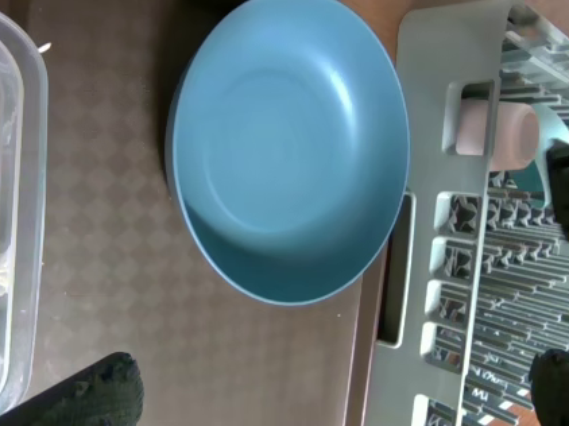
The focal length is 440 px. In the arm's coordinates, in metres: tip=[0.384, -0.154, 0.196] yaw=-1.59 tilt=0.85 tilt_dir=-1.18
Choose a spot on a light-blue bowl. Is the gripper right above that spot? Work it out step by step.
Light-blue bowl: pixel (286, 143)
Going straight down, the gripper lands at: (59, 238)
Offset right in the picture ≈ 0.155 m
Offset up in the picture ≈ 0.053 m
Picture right, in the arm's axes = (cos(yaw), sin(yaw)) = (cos(-1.59), sin(-1.59)) = (-0.019, -1.000)
Picture up, in the arm's axes = (-sin(yaw), cos(yaw)) = (1.000, -0.019)
Move = offset right · picture right + offset up · picture up = 0.155 · (-0.019, -1.000) + 0.053 · (1.000, -0.019) = (0.050, -0.156) m
Goal = tip + move = (0.384, -0.154) + (0.050, -0.156) = (0.434, -0.310) m
Distance to move = √(0.050² + (-0.156)²) = 0.164 m
Lined up (within 0.02 m)? 0.164 ≥ 0.02, so no
